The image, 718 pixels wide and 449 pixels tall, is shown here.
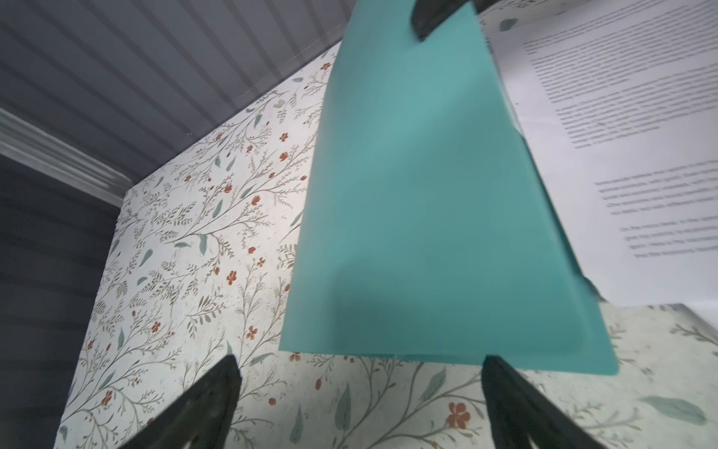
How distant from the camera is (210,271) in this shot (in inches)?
13.28

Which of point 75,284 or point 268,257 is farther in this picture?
point 75,284

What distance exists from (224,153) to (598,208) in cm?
50.6

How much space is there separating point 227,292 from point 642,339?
14.61 inches

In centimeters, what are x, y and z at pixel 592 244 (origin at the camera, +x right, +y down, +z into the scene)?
(17.0, 1.3, 18.3)

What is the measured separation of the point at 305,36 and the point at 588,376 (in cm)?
58.2

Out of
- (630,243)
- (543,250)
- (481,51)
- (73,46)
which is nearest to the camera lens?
(543,250)

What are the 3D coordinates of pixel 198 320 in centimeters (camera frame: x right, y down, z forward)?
(-19.8, 11.0, 31.0)

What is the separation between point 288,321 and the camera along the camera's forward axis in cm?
23.1

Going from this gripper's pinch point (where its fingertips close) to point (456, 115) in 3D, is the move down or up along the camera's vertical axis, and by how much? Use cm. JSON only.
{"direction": "up", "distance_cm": 9.1}

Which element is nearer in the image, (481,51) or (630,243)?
(481,51)

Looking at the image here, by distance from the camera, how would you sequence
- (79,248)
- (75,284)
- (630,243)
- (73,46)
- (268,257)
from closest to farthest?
(630,243), (268,257), (73,46), (75,284), (79,248)

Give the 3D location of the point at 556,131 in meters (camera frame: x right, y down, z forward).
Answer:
(0.179, -0.080, 0.229)

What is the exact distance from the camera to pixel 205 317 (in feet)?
1.009

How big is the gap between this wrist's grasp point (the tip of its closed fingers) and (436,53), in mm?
131

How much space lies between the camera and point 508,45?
29.3 cm

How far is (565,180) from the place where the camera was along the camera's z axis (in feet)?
0.684

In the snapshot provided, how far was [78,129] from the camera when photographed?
1.574 feet

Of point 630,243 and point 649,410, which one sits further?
point 630,243

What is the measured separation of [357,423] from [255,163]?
0.351 metres

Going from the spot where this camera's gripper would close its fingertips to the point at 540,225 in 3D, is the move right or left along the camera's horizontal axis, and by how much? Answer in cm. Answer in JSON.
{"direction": "right", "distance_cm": 5.1}

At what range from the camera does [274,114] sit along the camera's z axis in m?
0.439

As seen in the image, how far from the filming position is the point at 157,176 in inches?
20.43

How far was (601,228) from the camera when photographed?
0.185 metres

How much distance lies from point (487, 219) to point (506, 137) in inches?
0.99

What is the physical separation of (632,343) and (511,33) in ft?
1.032

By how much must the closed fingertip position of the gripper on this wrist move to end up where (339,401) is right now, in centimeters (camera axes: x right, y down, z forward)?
(-1.6, 8.6, 11.4)
